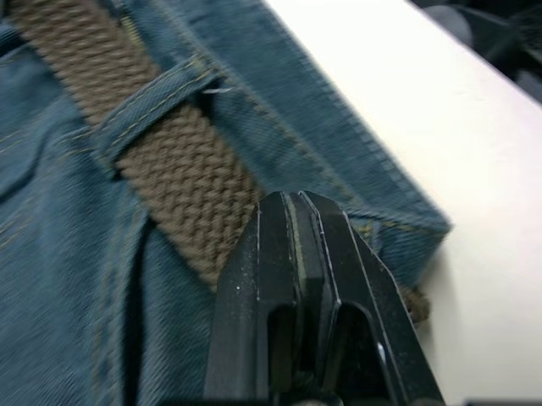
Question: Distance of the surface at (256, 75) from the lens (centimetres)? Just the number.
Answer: 13

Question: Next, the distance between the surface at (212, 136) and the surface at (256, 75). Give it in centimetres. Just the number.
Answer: 4

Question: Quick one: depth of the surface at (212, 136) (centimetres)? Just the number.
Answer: 11

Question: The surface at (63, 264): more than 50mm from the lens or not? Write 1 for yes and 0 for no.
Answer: 1

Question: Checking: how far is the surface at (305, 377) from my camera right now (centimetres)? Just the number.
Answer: 6

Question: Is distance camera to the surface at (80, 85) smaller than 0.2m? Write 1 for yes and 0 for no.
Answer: 1

